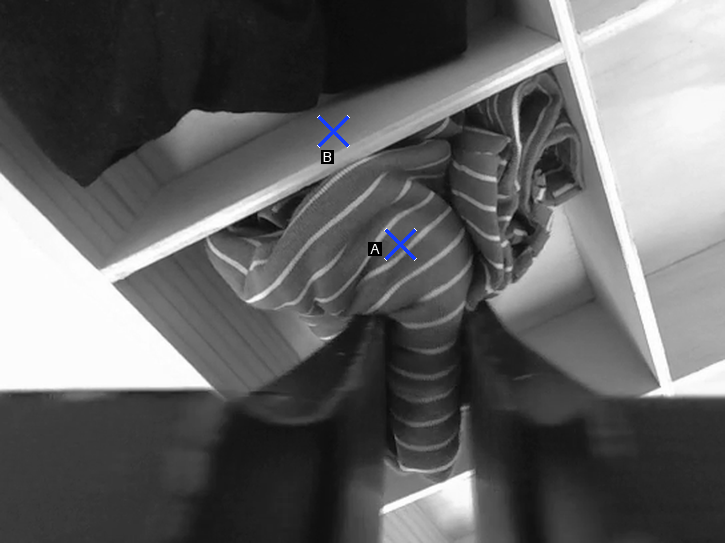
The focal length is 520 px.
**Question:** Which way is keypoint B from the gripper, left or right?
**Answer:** left

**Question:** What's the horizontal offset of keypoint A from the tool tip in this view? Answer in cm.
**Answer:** left 0.5 cm

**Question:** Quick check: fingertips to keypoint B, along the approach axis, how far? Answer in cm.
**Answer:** 1.3 cm

